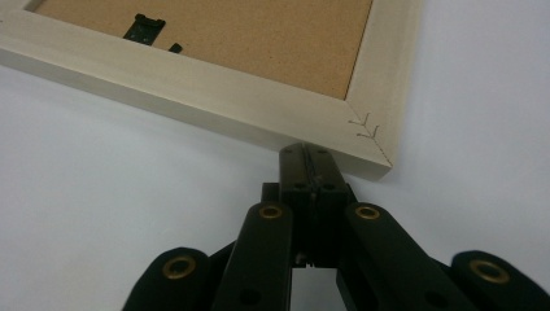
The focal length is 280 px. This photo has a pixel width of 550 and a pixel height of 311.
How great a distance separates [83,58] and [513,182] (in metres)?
0.196

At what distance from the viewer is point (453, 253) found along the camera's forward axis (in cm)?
11.1

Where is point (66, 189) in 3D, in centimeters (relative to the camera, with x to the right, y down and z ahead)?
(-8.8, 1.5, 11.9)

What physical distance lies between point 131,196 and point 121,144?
0.025m

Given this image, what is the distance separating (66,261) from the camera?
0.354 ft

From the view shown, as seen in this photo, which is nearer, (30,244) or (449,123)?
(30,244)

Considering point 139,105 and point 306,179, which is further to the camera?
point 139,105

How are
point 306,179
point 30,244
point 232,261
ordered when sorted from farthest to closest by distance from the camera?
point 30,244
point 306,179
point 232,261

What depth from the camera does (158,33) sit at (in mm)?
144

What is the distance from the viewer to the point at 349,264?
70mm

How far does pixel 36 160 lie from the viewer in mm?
123

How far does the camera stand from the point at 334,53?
0.144 m

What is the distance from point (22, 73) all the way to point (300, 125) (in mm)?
144

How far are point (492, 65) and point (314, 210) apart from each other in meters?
0.139

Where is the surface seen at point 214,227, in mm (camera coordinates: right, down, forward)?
(-24, 29, 114)

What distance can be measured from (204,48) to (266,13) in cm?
4.0

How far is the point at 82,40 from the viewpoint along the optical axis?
127mm

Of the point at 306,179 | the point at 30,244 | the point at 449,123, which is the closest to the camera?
the point at 306,179

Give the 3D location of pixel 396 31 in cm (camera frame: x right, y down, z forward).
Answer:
(6.3, -6.4, 14.5)

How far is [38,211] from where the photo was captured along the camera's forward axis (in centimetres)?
11.5

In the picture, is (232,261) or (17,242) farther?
(17,242)

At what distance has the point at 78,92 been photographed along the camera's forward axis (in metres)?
0.137

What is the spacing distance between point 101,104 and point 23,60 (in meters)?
0.037
